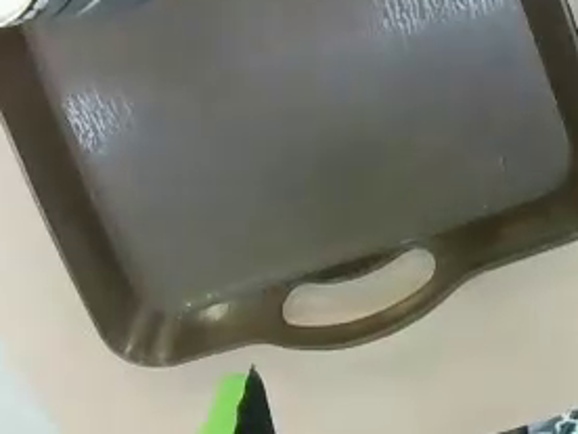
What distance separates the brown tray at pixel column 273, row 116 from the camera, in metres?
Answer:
Somewhere near 0.376 m.
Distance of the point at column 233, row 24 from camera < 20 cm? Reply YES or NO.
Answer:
NO.
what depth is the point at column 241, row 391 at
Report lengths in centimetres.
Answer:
It's about 13.4 cm away.
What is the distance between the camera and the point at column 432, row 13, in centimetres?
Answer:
The depth is 34.3 cm.
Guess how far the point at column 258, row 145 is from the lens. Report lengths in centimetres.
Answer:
Roughly 38.3 cm from the viewpoint.
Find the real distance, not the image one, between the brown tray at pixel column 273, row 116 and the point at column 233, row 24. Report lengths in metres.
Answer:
Around 0.050 m, point to point.
